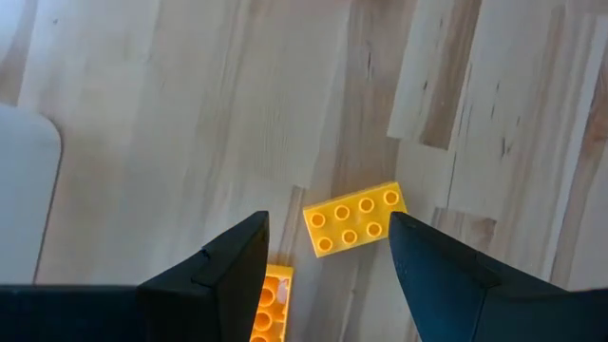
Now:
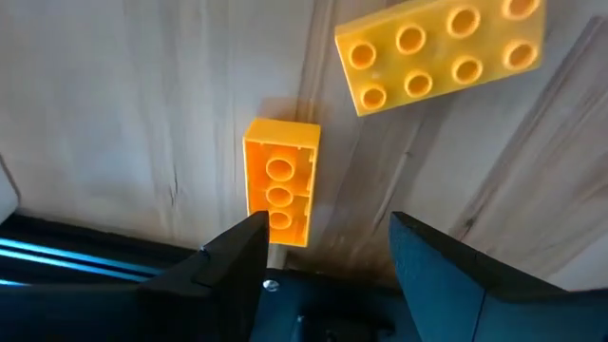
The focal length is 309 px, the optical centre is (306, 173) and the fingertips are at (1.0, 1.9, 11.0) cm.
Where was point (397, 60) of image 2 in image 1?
[336, 223]
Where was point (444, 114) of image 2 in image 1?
[372, 260]
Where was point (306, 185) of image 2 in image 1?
[282, 310]
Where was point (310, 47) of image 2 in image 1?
[288, 217]
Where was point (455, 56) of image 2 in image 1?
[366, 222]
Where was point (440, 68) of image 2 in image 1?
[359, 228]
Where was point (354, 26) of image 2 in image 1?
[313, 206]
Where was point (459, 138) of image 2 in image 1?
[385, 278]
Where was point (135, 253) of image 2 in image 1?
out of view
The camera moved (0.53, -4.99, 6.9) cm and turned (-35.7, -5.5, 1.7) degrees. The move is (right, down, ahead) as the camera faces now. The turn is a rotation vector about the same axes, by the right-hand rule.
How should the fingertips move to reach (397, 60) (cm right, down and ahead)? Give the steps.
Match in image 1: (336, 223)
Lens distortion: small
Corrected for the turn = (336, 223) rotated by (35.7, 5.5, -1.7) degrees = (371, 16)
Disparity in y = 16 - 60 = -44 px
Pixels from centre = 16 - 173 = -157 px
Depth = (focal length · move down - pixels from centre · move ahead) / disparity = (309 · (-4.99) - (-157) · 6.9) / (-44) = (-1541.91 - (-1083.3)) / (-44) = -458.61 / (-44) = 10.4 cm
Right of the camera = (x - centre x) · depth / focal length = (397 - 306) · 10.4 / 309 = 3.1 cm
Down from the camera = (y - centre y) · depth / focal length = (60 - 173) · 10.4 / 309 = -3.8 cm
Offset = (right, down, depth) - fingertips = (3.1, -3.8, 10.4) - (1.0, 1.9, 11.0) = (2.1, -5.7, -0.6) cm
Between the fingers? no
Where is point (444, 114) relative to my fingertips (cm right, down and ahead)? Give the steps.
Match in image 1: (372, 260)
Lens distortion: small
Corrected for the turn = (372, 260) rotated by (35.7, 5.5, -1.7) degrees = (407, 58)
Disparity in y = 58 - 114 = -56 px
Pixels from centre = 58 - 173 = -115 px
Depth = (focal length · move down - pixels from centre · move ahead) / disparity = (309 · (-4.99) - (-115) · 6.9) / (-56) = (-1541.91 - (-793.5)) / (-56) = -748.41 / (-56) = 13.4 cm
Right of the camera = (x - centre x) · depth / focal length = (444 - 306) · 13.4 / 309 = 6.0 cm
Down from the camera = (y - centre y) · depth / focal length = (114 - 173) · 13.4 / 309 = -2.6 cm
Offset = (right, down, depth) - fingertips = (6.0, -2.6, 13.4) - (1.0, 1.9, 11.0) = (5.0, -4.5, 2.4) cm
Between the fingers? no
